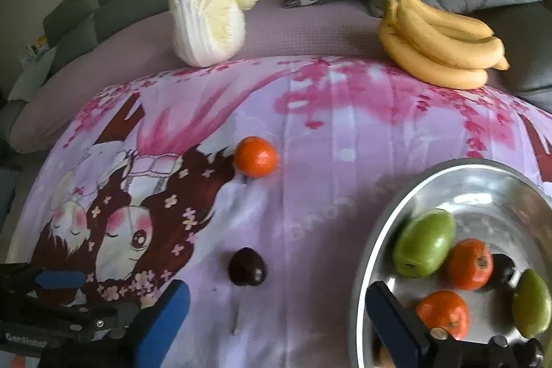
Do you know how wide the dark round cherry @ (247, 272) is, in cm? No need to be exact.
About 3 cm, judging by the image.
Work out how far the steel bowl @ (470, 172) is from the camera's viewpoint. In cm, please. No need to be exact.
The depth is 15 cm.
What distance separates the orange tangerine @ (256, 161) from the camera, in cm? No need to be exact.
19 cm from the camera.
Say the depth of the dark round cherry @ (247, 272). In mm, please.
Roughly 165 mm.
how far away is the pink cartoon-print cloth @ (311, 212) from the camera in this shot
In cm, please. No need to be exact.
I'd estimate 19 cm.
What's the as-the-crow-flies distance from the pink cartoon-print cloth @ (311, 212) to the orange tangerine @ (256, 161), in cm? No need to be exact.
My estimate is 6 cm.
